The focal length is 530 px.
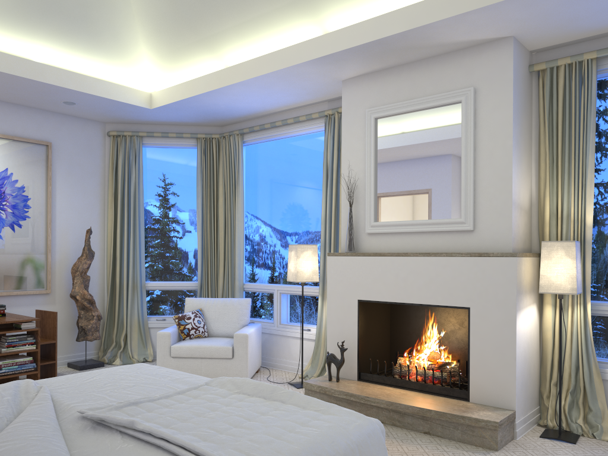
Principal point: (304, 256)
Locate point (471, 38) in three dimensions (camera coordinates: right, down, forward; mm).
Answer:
(1069, -1390, 3352)

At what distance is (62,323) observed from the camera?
17.1ft

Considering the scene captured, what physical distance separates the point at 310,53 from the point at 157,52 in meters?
1.67

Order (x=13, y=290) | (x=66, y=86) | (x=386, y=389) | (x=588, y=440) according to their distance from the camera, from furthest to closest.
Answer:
(x=13, y=290)
(x=66, y=86)
(x=386, y=389)
(x=588, y=440)

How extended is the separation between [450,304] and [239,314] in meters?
2.12

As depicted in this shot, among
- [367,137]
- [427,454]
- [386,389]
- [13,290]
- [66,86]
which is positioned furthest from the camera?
[13,290]

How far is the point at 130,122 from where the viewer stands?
550cm

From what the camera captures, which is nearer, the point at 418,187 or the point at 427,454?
the point at 427,454

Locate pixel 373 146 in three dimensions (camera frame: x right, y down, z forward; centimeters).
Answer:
(52, -82, 394)

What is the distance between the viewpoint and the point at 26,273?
195 inches

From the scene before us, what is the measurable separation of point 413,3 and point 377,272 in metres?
1.78

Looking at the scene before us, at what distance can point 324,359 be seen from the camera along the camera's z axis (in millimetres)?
4604

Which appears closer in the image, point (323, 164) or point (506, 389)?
point (506, 389)

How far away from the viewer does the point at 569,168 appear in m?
3.41

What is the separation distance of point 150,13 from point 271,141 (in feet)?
5.30

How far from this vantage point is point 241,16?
3939 millimetres

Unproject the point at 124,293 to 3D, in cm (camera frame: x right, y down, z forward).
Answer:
(-186, 39, 547)

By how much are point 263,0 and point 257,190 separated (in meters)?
2.05

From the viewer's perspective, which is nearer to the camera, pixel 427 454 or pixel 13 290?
pixel 427 454

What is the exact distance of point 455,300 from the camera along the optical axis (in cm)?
345

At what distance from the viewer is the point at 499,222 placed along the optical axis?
3.36 metres

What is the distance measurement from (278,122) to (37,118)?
2296 millimetres

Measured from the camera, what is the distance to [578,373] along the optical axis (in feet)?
11.1
